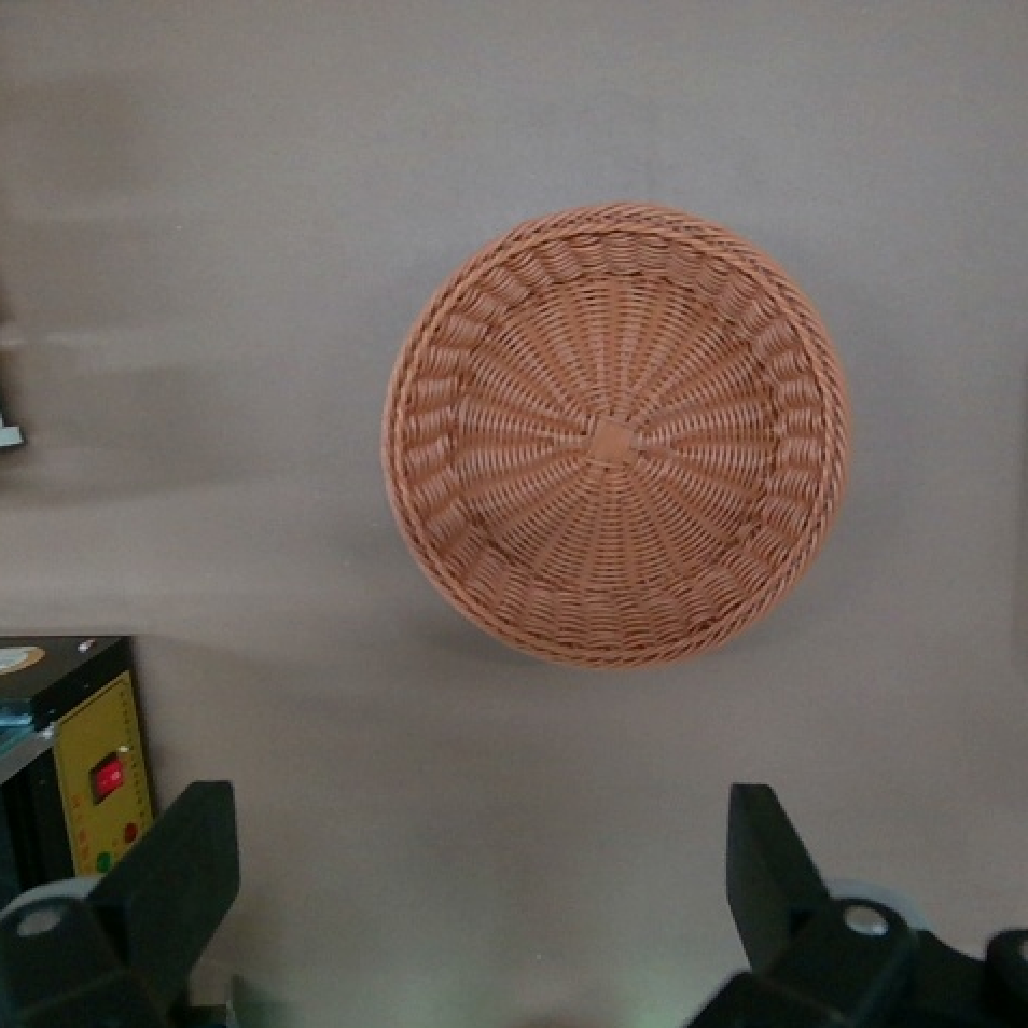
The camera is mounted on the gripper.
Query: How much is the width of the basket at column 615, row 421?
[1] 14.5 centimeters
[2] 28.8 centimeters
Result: 2
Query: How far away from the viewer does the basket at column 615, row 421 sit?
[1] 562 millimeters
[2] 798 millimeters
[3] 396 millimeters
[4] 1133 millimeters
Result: 1
